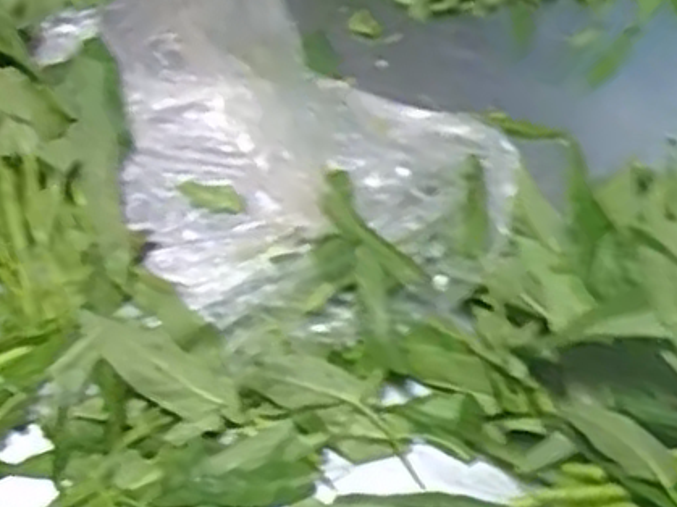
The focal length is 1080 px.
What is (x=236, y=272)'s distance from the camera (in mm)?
684

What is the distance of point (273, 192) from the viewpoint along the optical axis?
0.730m

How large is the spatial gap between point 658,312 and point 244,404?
0.242 meters

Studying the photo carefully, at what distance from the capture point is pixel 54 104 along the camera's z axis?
28.24 inches

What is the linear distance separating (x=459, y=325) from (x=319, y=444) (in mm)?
113

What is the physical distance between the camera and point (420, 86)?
81.2 centimetres

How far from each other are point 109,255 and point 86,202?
0.040 m

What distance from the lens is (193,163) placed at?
747 millimetres

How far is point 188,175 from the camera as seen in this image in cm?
74.3

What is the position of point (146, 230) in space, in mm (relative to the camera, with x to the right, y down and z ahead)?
(-126, -15, 703)

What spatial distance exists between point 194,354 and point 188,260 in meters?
0.081

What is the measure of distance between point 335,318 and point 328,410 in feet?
0.201

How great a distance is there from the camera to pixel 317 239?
2.244 ft

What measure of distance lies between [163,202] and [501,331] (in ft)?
0.803

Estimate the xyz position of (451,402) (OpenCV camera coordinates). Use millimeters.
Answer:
(67, 88, 643)

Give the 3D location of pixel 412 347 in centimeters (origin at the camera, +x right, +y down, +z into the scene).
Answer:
(4.5, 5.7, 65.7)

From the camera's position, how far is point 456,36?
2.723 ft

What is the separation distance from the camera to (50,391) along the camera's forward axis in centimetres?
62.6
